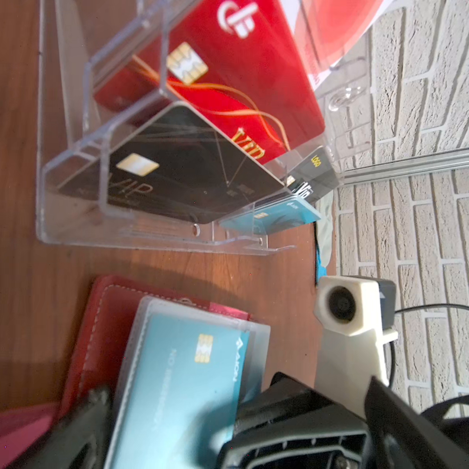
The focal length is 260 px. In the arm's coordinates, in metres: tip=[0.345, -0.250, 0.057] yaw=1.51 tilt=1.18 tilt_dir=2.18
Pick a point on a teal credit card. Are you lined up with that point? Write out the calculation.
Teal credit card: pixel (174, 430)
Where the gripper would land if lowered straight down: (139, 376)
Offset right in the image ≈ -0.009 m (measured in the arm's xy plane; from this camera angle, the point appears right of the landing spot)
Offset up in the image ≈ -0.011 m
Image right, in the arm's axes = (cos(yaw), sin(yaw)) = (cos(1.51), sin(1.51)) = (0.061, 0.998)
Image up, in the arm's axes = (-sin(yaw), cos(yaw)) = (-0.998, 0.061)
Move = offset right * image right + offset up * image up = -0.009 * (0.061, 0.998) + (-0.011) * (-0.998, 0.061) = (0.010, -0.010) m
Target = tip + move = (0.345, -0.250) + (0.010, -0.010) = (0.355, -0.260) m
Length of the move = sqrt(0.010^2 + (-0.010)^2) = 0.014 m
Lined up (within 0.02 m)? 0.014 < 0.02, so yes
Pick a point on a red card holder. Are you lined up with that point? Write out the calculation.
Red card holder: pixel (117, 294)
Where the gripper would land if lowered straight down: (139, 376)
Offset right in the image ≈ -0.019 m
Offset up in the image ≈ 0.034 m
Image right, in the arm's axes = (cos(yaw), sin(yaw)) = (cos(1.51), sin(1.51)) = (0.061, 0.998)
Image up, in the arm's axes = (-sin(yaw), cos(yaw)) = (-0.998, 0.061)
Move = offset right * image right + offset up * image up = -0.019 * (0.061, 0.998) + 0.034 * (-0.998, 0.061) = (-0.035, -0.017) m
Target = tip + move = (0.345, -0.250) + (-0.035, -0.017) = (0.310, -0.267) m
Length of the move = sqrt((-0.035)^2 + (-0.017)^2) = 0.039 m
Lined up (within 0.02 m)? 0.039 >= 0.02, so no
